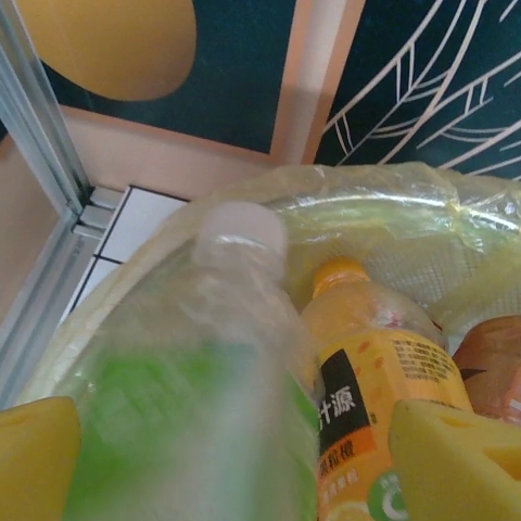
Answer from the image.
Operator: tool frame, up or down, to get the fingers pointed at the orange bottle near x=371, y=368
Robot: Go down.
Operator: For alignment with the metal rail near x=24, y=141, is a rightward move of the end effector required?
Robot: No
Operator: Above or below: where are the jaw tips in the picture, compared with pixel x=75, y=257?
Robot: The jaw tips appear below pixel x=75, y=257 in the picture.
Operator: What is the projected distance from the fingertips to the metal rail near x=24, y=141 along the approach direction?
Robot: It's 0.363 metres.
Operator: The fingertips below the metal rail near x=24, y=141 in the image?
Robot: Yes.
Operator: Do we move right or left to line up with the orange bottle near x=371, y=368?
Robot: That's right.
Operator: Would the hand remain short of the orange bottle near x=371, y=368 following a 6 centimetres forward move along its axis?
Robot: No
